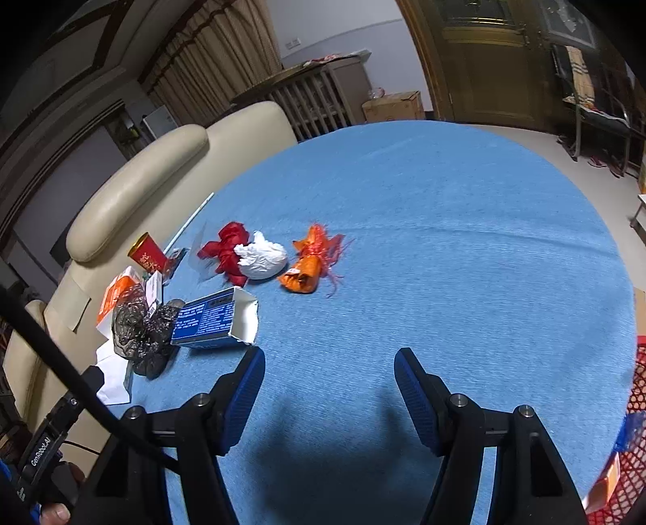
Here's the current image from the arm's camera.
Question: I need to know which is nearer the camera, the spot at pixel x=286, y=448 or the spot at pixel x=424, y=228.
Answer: the spot at pixel x=286, y=448

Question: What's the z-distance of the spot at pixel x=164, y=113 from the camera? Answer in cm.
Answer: 279.6 cm

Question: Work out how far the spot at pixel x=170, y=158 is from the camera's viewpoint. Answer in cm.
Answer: 51.0 cm

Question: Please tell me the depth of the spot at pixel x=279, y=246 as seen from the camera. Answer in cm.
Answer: 26.5 cm

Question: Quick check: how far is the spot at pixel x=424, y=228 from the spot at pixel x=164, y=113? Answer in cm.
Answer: 480.3 cm

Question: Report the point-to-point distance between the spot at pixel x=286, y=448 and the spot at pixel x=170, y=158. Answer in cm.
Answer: 70.3 cm

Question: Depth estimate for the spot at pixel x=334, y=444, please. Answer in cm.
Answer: 14.8 cm

